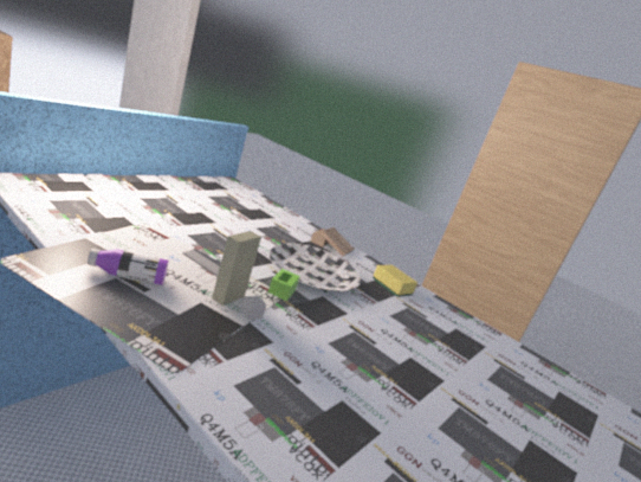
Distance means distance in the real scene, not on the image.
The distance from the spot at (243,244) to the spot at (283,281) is 19.4 cm.
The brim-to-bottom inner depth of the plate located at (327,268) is 1.7 cm.
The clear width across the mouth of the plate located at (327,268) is 21.8 cm.
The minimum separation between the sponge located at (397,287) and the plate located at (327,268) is 5.9 cm.
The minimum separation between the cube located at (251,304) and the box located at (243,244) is 2.6 cm.
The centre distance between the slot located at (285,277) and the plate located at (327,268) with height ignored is 15.2 cm.
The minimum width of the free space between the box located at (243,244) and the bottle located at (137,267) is 9.0 cm.
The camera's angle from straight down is 70 deg.
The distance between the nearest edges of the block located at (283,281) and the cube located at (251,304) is 7.6 cm.
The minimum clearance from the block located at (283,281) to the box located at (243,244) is 5.8 cm.
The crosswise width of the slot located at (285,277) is 2.1 cm.
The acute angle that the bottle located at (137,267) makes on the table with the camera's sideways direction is 9 deg.
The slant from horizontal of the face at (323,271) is 0 deg.
